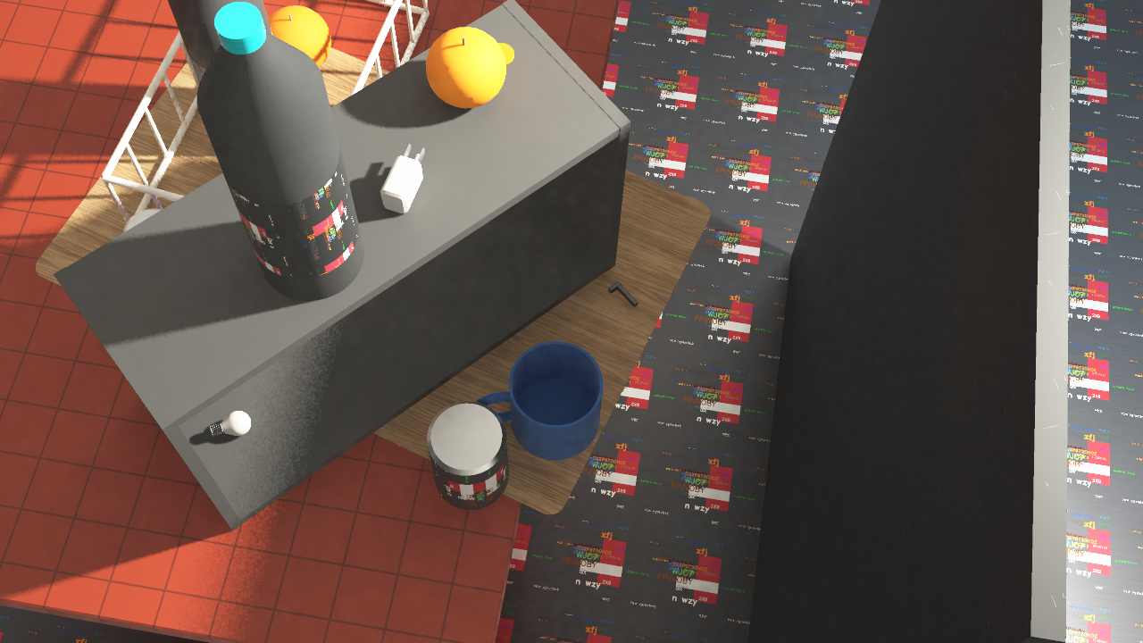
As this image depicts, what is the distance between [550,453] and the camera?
133.0 centimetres

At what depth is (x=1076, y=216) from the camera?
2.527 m

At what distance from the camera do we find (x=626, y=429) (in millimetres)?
2320

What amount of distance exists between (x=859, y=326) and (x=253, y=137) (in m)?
0.864

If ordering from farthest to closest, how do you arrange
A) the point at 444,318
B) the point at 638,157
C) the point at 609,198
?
the point at 638,157, the point at 444,318, the point at 609,198

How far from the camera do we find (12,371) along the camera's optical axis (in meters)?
1.377

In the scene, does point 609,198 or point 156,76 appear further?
point 156,76

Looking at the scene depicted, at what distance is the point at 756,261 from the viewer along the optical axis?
2471 mm

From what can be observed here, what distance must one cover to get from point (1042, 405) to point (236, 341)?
2.062ft

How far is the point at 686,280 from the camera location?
245.0cm

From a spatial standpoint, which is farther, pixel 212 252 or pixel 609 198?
pixel 609 198

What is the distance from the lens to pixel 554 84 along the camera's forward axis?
1.218 m

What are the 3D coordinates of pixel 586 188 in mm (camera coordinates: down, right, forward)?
(-134, 15, 1352)

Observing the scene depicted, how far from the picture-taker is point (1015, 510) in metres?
0.835

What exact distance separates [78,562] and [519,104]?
0.611 meters

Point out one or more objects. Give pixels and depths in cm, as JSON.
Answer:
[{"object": "mug", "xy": [553, 399], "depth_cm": 137.2}, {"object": "bulb", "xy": [232, 424], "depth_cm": 131.9}]

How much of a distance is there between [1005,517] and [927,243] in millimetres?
438

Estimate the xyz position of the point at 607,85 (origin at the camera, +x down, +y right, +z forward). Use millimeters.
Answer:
(-465, 71, 2636)
